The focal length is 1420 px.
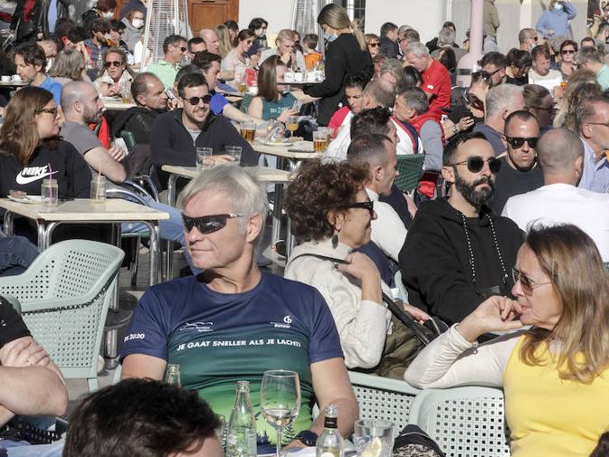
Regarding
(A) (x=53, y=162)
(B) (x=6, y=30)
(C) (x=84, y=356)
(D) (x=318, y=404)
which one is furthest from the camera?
(B) (x=6, y=30)

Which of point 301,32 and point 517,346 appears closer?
point 517,346

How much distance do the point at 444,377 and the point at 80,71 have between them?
7752 mm

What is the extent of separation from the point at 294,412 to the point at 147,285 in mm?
5882

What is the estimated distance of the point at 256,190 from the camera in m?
4.74

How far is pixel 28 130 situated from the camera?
26.5ft

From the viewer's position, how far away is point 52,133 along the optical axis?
26.8 feet

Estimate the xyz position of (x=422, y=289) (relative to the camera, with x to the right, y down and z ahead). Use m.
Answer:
(0.49, 0.25, 5.99)

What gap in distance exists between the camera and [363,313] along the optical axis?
194 inches

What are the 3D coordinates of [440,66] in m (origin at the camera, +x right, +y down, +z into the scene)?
(1.40, -1.67, 14.75)

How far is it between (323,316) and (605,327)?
866 mm

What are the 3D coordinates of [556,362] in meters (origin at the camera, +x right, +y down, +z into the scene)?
(0.75, 0.40, 4.33)

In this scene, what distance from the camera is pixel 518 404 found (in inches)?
170

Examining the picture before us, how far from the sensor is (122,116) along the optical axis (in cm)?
1186

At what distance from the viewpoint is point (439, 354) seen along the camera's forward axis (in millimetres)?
4582

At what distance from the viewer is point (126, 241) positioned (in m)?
9.44

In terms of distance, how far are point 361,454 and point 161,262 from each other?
246 inches

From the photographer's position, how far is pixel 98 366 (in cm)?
594

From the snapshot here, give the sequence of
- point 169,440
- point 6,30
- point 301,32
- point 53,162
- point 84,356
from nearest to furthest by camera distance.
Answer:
1. point 169,440
2. point 84,356
3. point 53,162
4. point 301,32
5. point 6,30

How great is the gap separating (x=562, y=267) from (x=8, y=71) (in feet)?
45.1

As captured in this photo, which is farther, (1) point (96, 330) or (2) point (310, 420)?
(1) point (96, 330)

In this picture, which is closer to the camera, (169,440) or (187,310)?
(169,440)

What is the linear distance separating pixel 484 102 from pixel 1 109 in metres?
4.69
